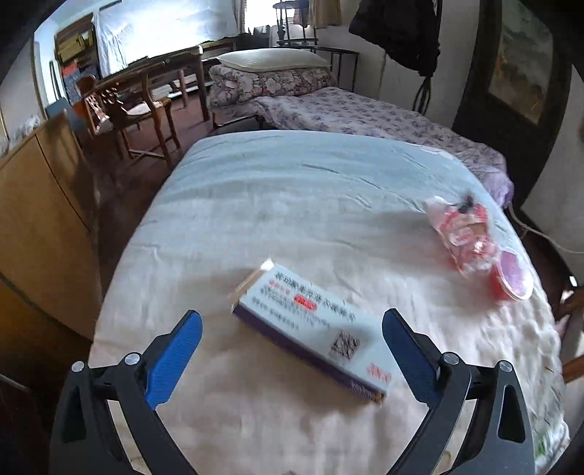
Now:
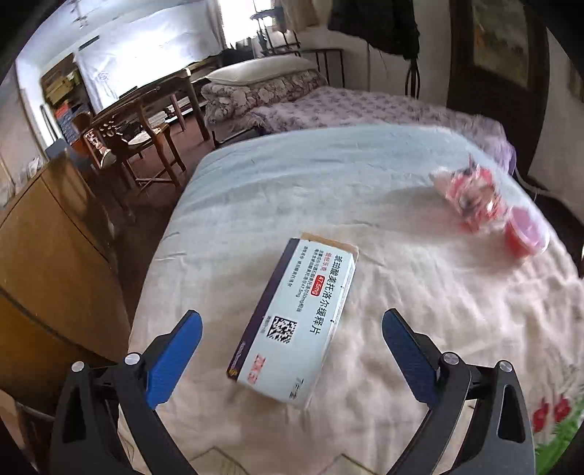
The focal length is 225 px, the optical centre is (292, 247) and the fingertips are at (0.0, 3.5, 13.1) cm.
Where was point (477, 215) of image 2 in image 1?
[464, 252]
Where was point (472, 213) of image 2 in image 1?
[460, 250]
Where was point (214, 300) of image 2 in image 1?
[182, 302]
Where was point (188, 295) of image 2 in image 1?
[156, 292]
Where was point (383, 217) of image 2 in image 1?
[367, 240]
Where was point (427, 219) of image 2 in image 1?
[412, 249]
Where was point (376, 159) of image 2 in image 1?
[371, 174]
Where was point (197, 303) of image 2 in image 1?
[165, 302]
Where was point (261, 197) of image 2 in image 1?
[245, 197]
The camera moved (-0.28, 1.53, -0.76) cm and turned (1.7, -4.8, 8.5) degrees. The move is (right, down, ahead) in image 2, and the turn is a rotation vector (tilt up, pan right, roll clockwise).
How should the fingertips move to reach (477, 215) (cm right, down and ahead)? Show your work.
Match in image 1: (464, 252)
Lens distortion: too large to triangulate
Depth ≈ 14.9 cm
Right of the camera ≈ 16.5 cm
Down from the camera ≈ -2.9 cm
Offset = (right, down, depth) - fingertips = (16.5, -2.9, 14.9) - (0.0, 3.5, 13.1) = (16.5, -6.4, 1.8) cm
If I closed now, would that point be between the fingertips? no
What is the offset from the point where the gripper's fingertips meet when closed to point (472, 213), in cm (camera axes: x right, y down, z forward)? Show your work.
Match in image 1: (460, 250)
Lens distortion: too large to triangulate
Depth ≈ 15.0 cm
Right of the camera ≈ 16.0 cm
Down from the camera ≈ -3.0 cm
Offset = (right, down, depth) - fingertips = (16.0, -3.0, 15.0) - (0.0, 3.5, 13.1) = (16.0, -6.5, 1.9) cm
If I closed now, would that point be between the fingertips? no
